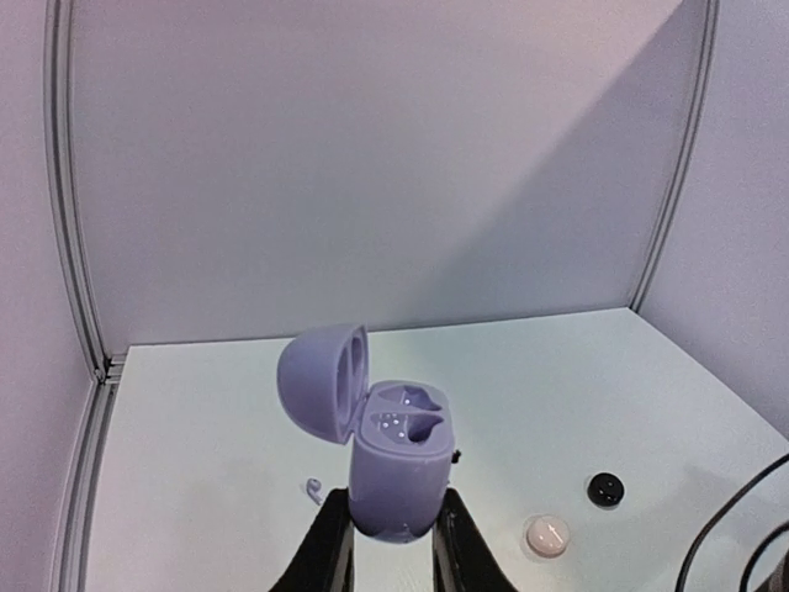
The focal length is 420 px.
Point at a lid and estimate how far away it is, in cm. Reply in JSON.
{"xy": [322, 369], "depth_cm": 7.9}
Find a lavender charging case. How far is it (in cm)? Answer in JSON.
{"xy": [398, 419], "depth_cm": 8.4}
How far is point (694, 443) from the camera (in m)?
0.538
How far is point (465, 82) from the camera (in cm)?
57.2
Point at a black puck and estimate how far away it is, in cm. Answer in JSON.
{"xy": [607, 490], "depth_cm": 44.2}
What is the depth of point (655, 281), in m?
0.939
